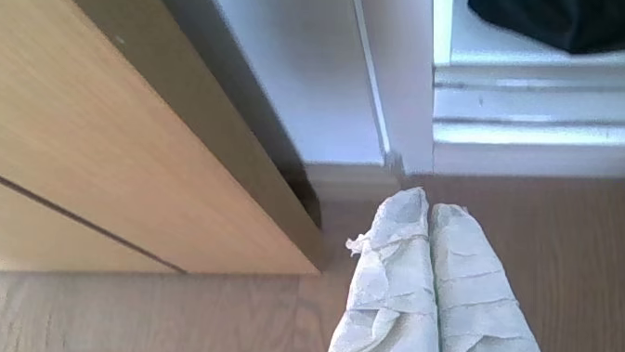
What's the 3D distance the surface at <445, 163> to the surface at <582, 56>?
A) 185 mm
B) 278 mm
A) 185 mm
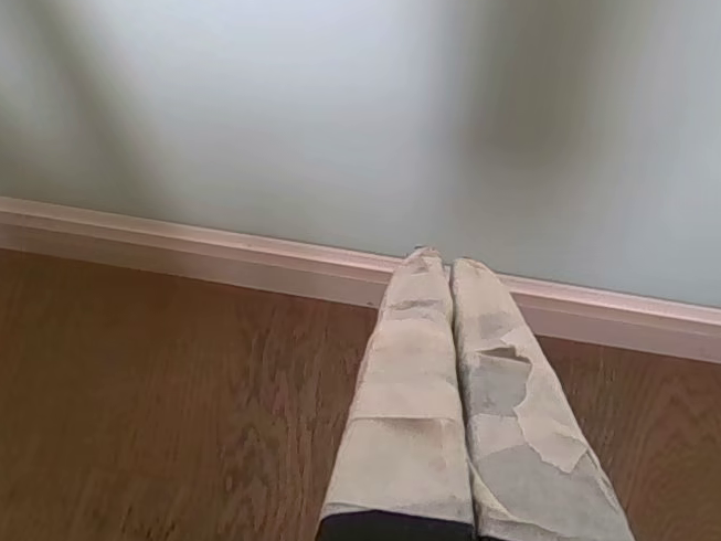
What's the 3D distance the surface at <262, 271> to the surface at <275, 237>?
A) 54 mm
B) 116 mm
A) 54 mm
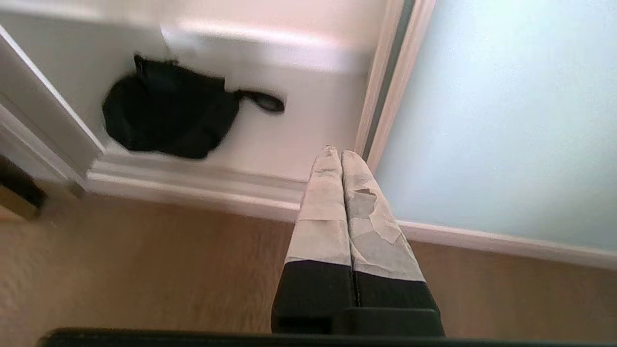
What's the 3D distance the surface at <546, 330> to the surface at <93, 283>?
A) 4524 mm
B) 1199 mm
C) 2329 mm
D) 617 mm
B) 1199 mm
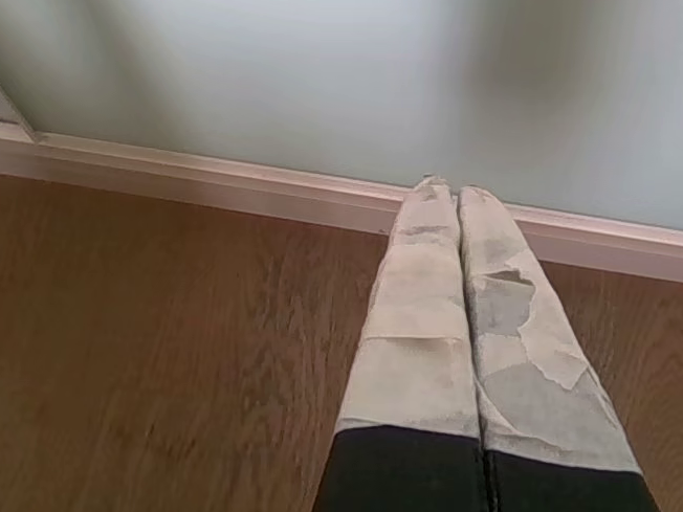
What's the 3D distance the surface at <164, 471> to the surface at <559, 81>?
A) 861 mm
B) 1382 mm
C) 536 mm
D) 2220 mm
C) 536 mm
